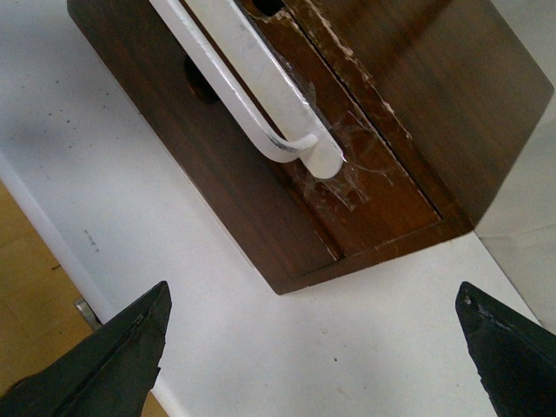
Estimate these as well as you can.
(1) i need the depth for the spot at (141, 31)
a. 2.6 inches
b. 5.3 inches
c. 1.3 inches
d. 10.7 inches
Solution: d
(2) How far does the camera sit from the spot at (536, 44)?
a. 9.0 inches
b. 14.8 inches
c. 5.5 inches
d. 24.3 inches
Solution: b
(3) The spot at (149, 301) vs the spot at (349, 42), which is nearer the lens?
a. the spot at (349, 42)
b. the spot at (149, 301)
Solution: b
